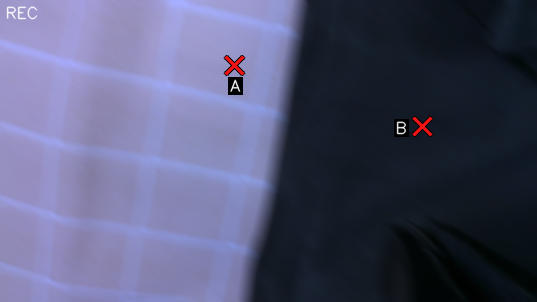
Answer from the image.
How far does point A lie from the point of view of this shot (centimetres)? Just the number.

19.2

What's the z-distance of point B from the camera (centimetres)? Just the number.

19.0

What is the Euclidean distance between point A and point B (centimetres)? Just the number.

9.4

